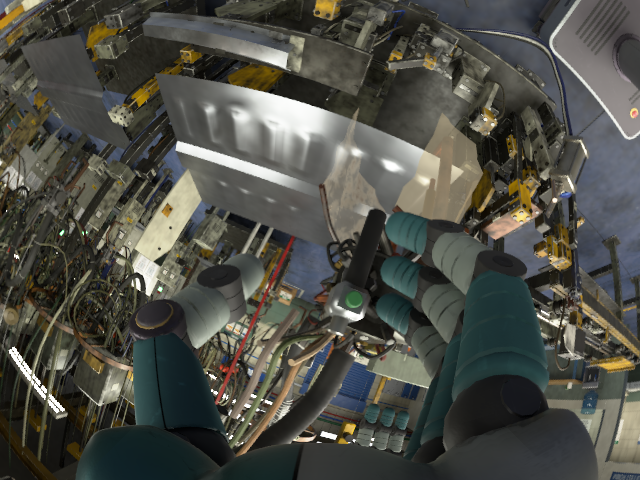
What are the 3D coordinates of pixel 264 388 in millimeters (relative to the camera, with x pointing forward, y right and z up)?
(351, -87, -233)

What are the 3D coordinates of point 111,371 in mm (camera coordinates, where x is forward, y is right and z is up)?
(1331, -1606, -1013)

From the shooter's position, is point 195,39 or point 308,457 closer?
point 308,457

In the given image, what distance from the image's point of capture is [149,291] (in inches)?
174.21

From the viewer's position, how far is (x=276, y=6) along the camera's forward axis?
604 mm

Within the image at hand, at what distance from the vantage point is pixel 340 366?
1.594 ft

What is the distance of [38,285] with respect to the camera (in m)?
1.289

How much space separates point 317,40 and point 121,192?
12.944 feet

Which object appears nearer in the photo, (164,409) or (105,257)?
(164,409)

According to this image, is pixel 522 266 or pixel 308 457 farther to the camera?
pixel 522 266

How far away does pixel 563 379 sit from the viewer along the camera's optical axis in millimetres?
2459

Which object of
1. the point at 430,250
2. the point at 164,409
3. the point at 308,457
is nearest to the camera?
the point at 308,457

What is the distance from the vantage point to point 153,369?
82 mm

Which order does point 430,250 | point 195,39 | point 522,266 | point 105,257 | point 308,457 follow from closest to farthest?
point 308,457
point 522,266
point 430,250
point 195,39
point 105,257

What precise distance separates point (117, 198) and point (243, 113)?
3.630 metres

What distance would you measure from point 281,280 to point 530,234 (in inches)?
125.11

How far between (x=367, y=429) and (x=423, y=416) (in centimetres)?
39.3

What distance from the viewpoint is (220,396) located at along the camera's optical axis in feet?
7.911

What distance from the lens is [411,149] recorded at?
2.157ft

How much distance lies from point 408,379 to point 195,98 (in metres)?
2.051

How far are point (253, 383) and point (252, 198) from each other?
1004 mm

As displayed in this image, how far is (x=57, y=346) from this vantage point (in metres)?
1.084

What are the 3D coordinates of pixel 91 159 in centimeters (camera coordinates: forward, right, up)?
(122.6, -159.4, 56.1)
